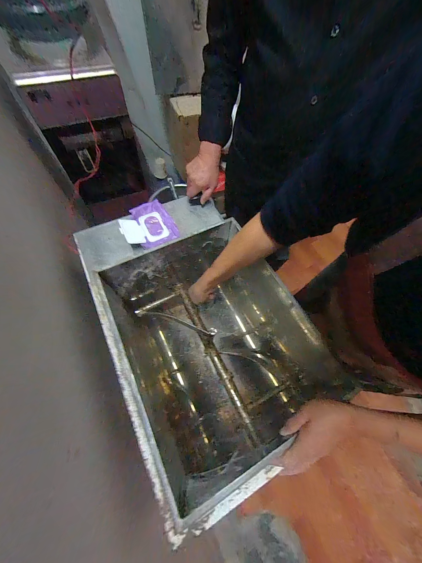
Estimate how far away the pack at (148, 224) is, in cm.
57.2
